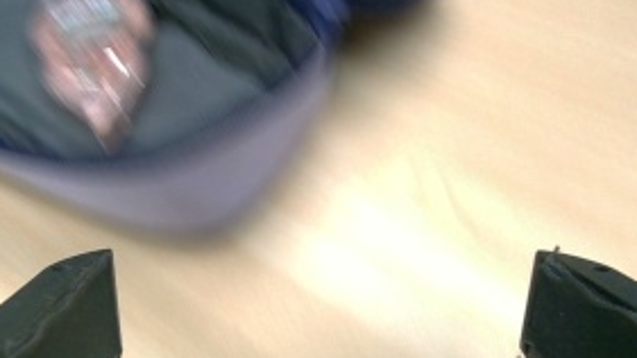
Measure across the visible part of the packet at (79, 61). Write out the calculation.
Physical span ≈ 4.5 cm
Edge pixels: (40, 57), (146, 68)
Span in the image = √((146 − 40)² + (68 − 57)²) = 107 px
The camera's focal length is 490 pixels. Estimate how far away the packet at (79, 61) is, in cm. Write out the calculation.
Distance = focal length × physical span ÷ span in the image = 490 × 4.5 ÷ 107 = 20.6 cm
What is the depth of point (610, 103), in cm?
21.0
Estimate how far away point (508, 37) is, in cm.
23.1
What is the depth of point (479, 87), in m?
0.214
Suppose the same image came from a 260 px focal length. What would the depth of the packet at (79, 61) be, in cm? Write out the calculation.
Distance = focal length × physical span ÷ span in the image = 260 × 4.5 ÷ 107 = 10.9 cm
